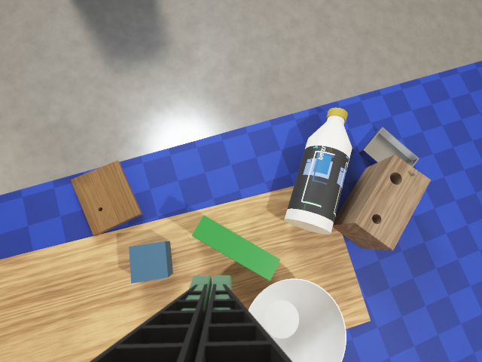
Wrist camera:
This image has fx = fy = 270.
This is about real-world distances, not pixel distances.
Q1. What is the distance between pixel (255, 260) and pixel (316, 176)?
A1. 5.7 inches.

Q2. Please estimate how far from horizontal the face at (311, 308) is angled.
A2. 57 deg.

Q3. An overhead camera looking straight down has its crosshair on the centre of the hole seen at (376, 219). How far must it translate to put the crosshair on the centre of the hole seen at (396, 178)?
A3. 2.6 inches.

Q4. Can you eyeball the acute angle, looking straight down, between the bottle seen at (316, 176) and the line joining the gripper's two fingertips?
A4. 71 deg.

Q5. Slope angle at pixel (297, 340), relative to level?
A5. 54 deg.

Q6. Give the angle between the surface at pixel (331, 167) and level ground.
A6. 2 deg.

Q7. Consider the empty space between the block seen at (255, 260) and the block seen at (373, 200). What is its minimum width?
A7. 4.4 inches.

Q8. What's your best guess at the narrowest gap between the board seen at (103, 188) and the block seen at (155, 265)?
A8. 1.5 inches.

